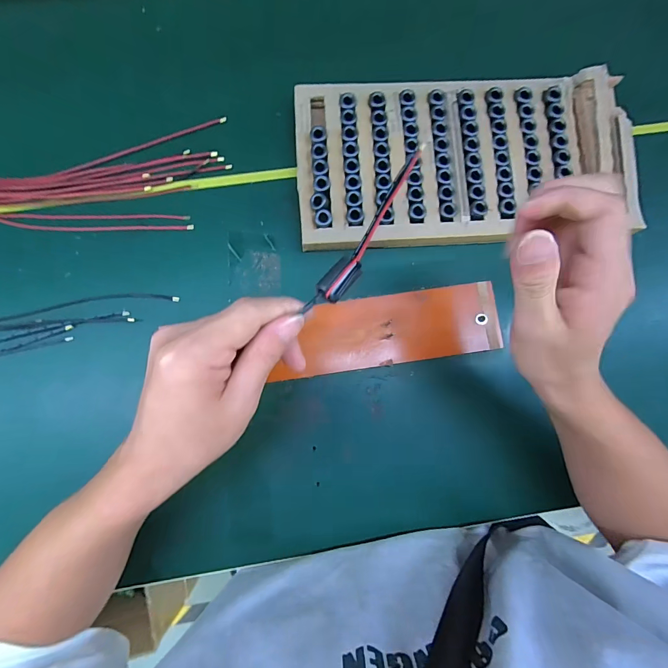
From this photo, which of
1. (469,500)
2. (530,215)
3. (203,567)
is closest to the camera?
(530,215)

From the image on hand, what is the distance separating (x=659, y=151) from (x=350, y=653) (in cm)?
62.7

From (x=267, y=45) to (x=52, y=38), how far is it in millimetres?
336

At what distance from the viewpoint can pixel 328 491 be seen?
366 millimetres

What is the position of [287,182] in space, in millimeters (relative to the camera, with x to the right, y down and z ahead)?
(-50, -163, 391)

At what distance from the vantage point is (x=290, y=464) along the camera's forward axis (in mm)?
365

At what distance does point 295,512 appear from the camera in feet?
1.17

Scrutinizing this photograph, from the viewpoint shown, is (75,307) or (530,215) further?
(75,307)

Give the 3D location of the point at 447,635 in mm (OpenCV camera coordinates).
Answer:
(65, 174, 210)

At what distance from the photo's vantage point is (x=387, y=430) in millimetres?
376

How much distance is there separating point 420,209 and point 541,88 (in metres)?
0.20

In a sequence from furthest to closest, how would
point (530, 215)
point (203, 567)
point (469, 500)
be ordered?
point (469, 500) → point (203, 567) → point (530, 215)

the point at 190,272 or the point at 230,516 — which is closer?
the point at 230,516

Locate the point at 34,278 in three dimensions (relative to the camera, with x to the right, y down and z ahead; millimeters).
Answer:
(-318, -58, 385)

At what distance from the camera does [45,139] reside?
53.8cm

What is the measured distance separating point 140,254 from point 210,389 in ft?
0.85

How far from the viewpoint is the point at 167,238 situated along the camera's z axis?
0.39 metres

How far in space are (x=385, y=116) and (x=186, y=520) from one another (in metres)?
0.44

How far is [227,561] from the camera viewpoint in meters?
0.34

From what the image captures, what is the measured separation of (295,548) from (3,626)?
213 mm

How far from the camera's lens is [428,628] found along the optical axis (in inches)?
8.84

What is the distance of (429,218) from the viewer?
372 mm

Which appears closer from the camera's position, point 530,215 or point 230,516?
point 530,215
